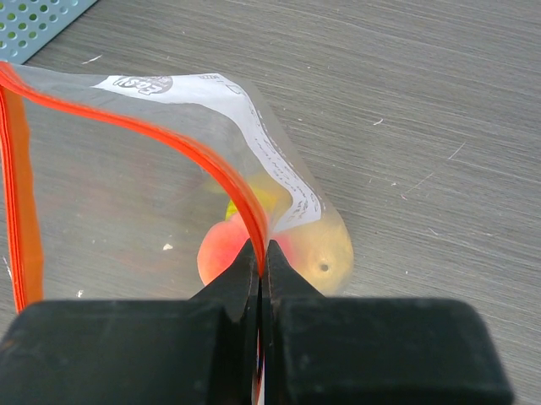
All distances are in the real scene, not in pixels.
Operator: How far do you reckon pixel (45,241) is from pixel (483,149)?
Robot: 0.499 metres
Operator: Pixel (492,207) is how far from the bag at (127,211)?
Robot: 0.402 metres
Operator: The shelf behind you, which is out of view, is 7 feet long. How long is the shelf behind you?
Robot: The shelf behind you is 7 feet long.
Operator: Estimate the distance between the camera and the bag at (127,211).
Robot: 0.367 metres
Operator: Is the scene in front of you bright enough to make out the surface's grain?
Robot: Yes, the lighting is bright and even enough to show the grain of the grey surface.
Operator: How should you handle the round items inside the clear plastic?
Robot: Gently, without squeezing them
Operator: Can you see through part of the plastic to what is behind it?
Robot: Yes, it is see-through
